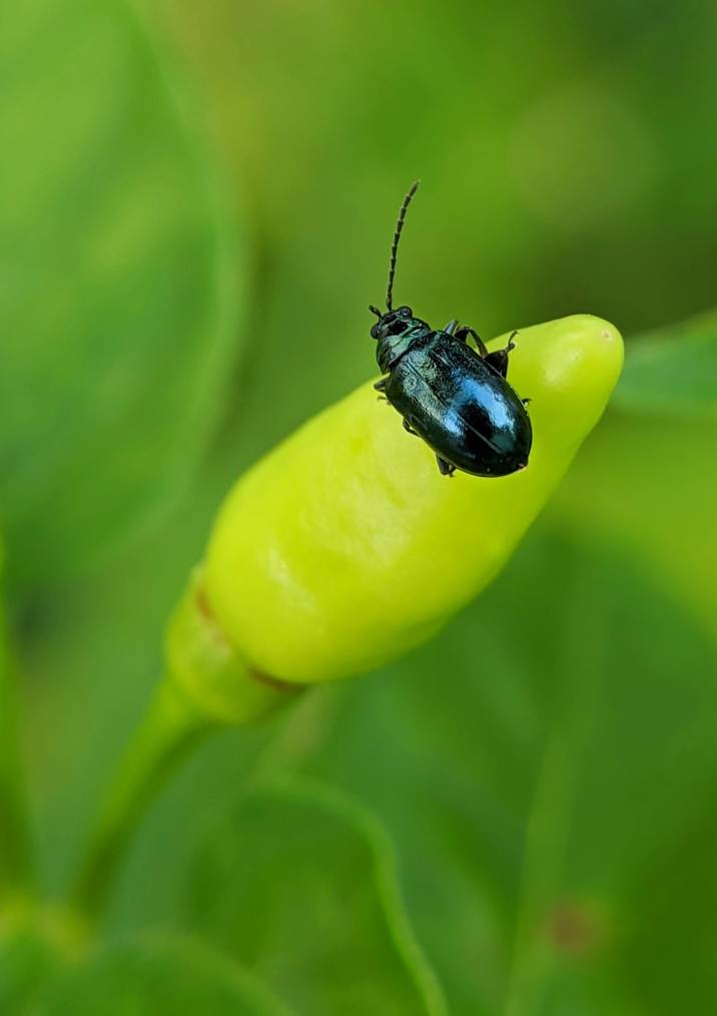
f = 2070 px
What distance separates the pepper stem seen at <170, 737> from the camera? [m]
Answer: 0.078 meters
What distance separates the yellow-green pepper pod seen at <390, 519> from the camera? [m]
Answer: 0.068 meters
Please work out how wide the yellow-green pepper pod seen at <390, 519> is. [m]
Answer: 0.008 meters
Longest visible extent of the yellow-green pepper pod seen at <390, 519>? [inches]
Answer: 0.6 inches
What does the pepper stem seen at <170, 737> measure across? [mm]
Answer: 2 millimeters
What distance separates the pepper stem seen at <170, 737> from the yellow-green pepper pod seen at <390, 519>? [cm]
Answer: 1.6 centimeters
